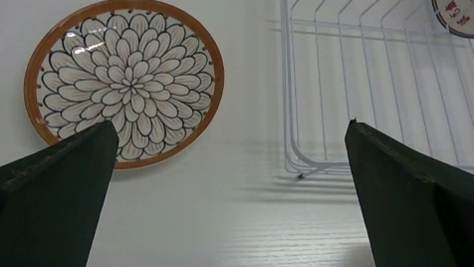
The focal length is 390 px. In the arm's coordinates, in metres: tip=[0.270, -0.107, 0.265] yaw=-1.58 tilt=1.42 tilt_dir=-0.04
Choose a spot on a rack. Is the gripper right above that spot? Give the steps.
Rack: pixel (369, 55)
Spot straight below the gripper: (196, 243)
Error right in the picture ≈ 0.210 m
Error up in the picture ≈ 0.230 m
Picture right, in the arm's axes = (cos(yaw), sin(yaw)) = (cos(-1.58), sin(-1.58)) = (-0.009, -1.000)
Picture up, in the arm's axes = (-sin(yaw), cos(yaw)) = (1.000, -0.009)
Move = error right · picture right + error up · picture up = 0.210 · (-0.009, -1.000) + 0.230 · (1.000, -0.009) = (0.228, -0.212) m
Target = tip + move = (0.270, -0.107) + (0.228, -0.212) = (0.498, -0.319) m
Length of the move = √(0.228² + (-0.212)²) = 0.311 m
Lined up (within 0.02 m)? 0.311 ≥ 0.02, so no
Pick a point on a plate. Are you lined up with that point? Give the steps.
Plate: pixel (133, 63)
Spot straight below the gripper: (196, 243)
Error right in the picture ≈ -0.083 m
Error up in the picture ≈ 0.191 m
Picture right, in the arm's axes = (cos(yaw), sin(yaw)) = (cos(-1.58), sin(-1.58)) = (-0.009, -1.000)
Picture up, in the arm's axes = (-sin(yaw), cos(yaw)) = (1.000, -0.009)
Move = error right · picture right + error up · picture up = -0.083 · (-0.009, -1.000) + 0.191 · (1.000, -0.009) = (0.192, 0.081) m
Target = tip + move = (0.270, -0.107) + (0.192, 0.081) = (0.462, -0.026) m
Length of the move = √(0.192² + 0.081²) = 0.208 m
Lined up (within 0.02 m)? 0.208 ≥ 0.02, so no
